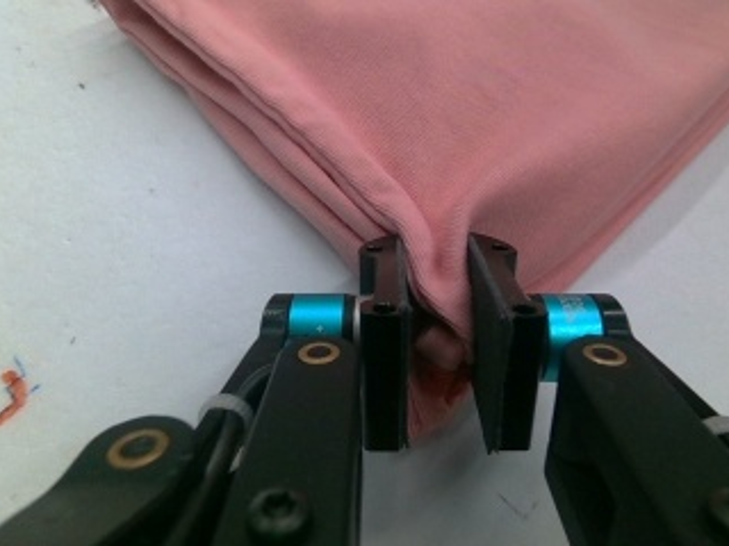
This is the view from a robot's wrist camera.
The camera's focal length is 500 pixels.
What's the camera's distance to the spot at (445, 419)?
Around 0.091 meters
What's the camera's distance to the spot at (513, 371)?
Around 0.074 meters
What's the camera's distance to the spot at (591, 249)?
Around 0.112 meters
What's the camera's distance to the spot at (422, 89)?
Around 0.125 meters
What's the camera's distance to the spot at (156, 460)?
Around 0.056 meters
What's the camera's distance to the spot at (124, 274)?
Around 0.120 meters
